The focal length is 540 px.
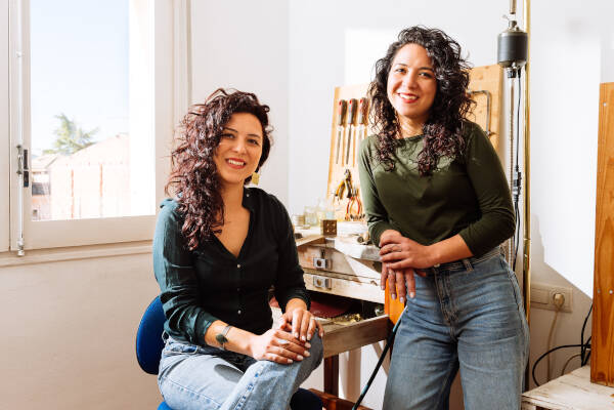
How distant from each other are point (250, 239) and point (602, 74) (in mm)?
1374

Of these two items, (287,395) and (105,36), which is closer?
(287,395)

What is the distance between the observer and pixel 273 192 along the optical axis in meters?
3.01

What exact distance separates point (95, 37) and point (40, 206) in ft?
2.53

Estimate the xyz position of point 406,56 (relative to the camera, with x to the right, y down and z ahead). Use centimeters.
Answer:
(28, -42, 152)

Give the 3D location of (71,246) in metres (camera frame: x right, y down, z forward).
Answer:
(-0.98, 0.17, 2.22)

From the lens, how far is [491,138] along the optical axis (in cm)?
214

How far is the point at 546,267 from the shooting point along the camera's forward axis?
204cm

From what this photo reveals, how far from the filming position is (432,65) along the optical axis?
149 centimetres

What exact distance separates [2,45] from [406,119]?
5.07 feet

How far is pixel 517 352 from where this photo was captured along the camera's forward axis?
142cm

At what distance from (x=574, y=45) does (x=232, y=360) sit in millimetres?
1620

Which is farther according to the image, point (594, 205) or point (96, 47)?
point (96, 47)

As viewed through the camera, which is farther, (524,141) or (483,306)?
(524,141)

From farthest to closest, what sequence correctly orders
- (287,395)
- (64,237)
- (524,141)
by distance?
(64,237), (524,141), (287,395)

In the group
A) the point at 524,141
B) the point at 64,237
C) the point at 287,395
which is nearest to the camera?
the point at 287,395

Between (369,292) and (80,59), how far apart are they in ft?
5.10

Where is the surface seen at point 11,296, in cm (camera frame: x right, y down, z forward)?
(-113, 35, 205)

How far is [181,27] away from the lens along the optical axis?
8.52ft

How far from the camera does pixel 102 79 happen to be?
2.37 m

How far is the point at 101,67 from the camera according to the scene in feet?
7.76

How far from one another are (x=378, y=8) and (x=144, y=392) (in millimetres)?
2115

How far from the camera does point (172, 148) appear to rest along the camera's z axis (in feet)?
8.43
